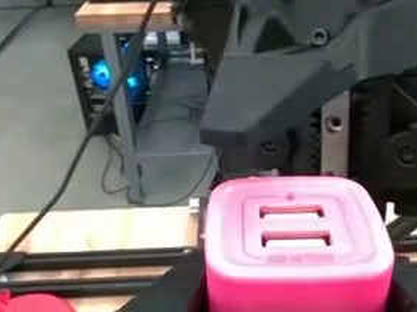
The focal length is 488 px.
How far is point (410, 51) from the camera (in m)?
0.13
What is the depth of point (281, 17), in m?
0.14
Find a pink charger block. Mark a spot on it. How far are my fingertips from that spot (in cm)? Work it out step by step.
Where the fingertips would meet: at (295, 276), depth ≈ 11.0 cm
Pink charger block: at (296, 289), depth ≈ 8.1 cm
Forward = object depth − fingertip depth = 8.1 − 11.0 = -2.9 cm
Right of the fingertips ≈ -0.3 cm
Down from the fingertips ≈ -0.3 cm
Straight-line distance = √(forward² + right² + down²) = √((-2.9)² + (-0.3)² + (-0.3)²) = 2.9 cm
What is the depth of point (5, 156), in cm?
255.0
